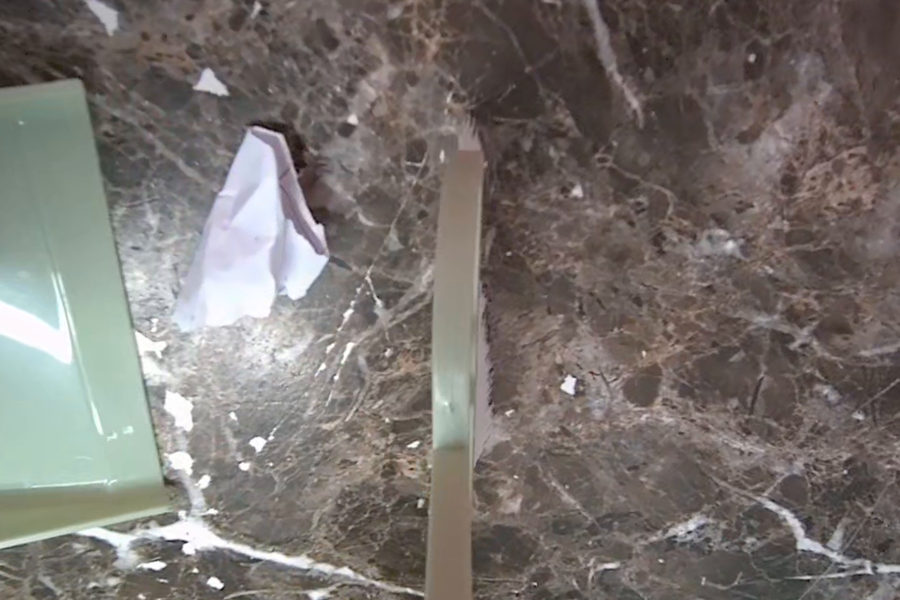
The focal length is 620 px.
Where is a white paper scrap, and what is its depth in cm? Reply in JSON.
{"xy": [265, 251], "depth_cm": 19.1}
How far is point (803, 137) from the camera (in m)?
0.201
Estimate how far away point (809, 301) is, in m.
0.231
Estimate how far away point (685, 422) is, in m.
0.249
